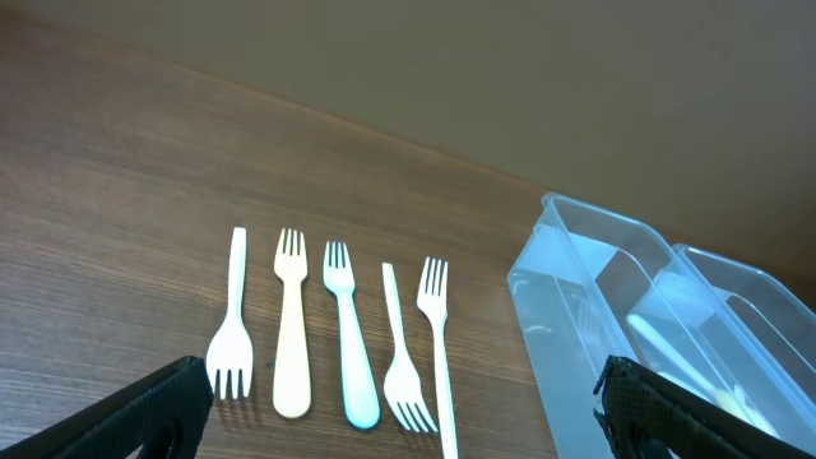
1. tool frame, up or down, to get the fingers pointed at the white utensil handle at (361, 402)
down
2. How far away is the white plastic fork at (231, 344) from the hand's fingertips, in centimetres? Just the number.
20.5
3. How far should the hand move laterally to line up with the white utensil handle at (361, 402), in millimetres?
left 29
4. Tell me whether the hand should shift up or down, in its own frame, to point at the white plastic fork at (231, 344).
down
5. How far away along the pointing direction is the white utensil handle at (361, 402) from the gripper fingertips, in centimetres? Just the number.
11.6
